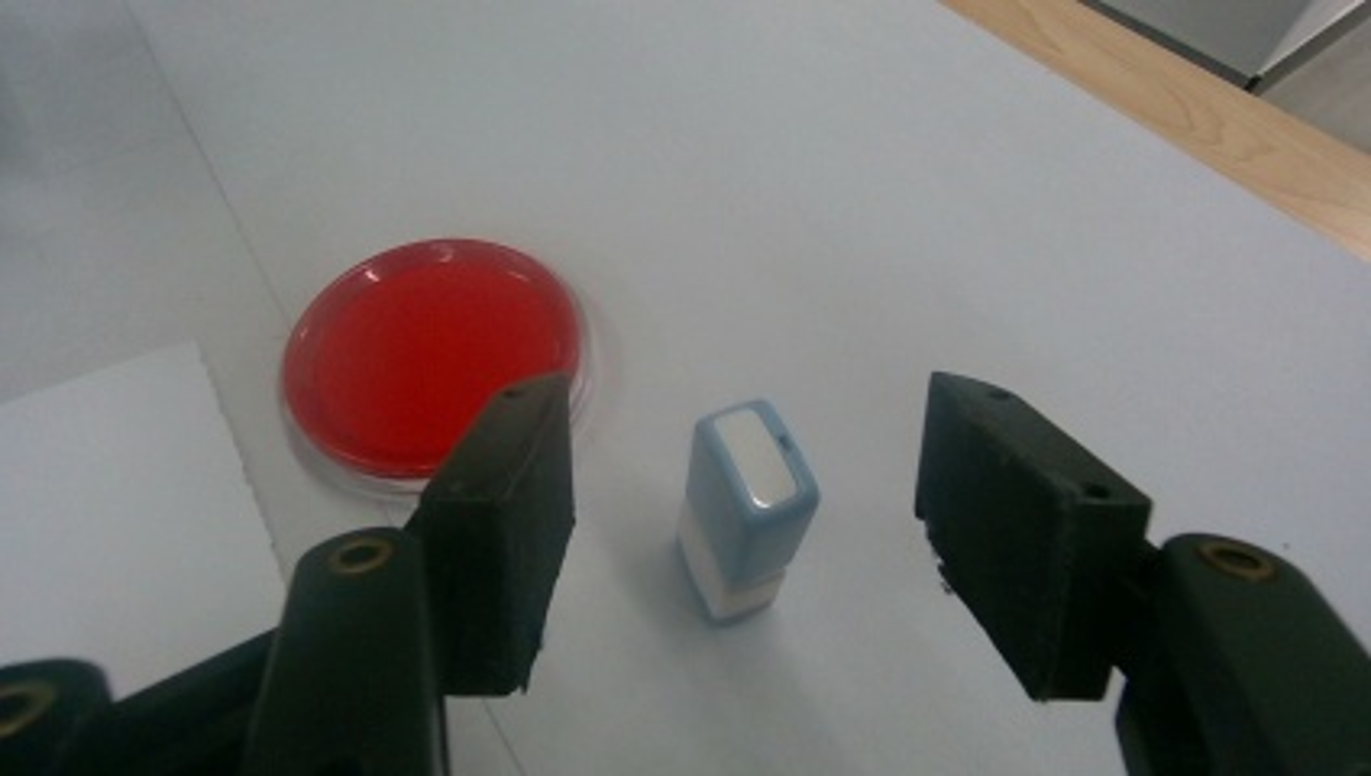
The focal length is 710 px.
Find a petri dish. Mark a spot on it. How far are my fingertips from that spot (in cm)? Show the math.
Where the fingertips would meet: pixel (739, 428), depth ≈ 11.2 cm
Petri dish: pixel (451, 318), depth ≈ 19.1 cm
Forward = object depth - fingertip depth = 19.1 - 11.2 = 7.9 cm
Right of the fingertips ≈ -7.2 cm
Down from the fingertips ≈ -2.5 cm
Distance = sqrt(forward^2 + right^2 + down^2) = sqrt(7.9^2 + (-7.2)^2 + (-2.5)^2) = 11.0 cm
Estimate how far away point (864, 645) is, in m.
0.16
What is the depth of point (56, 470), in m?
0.18
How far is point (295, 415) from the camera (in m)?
0.17
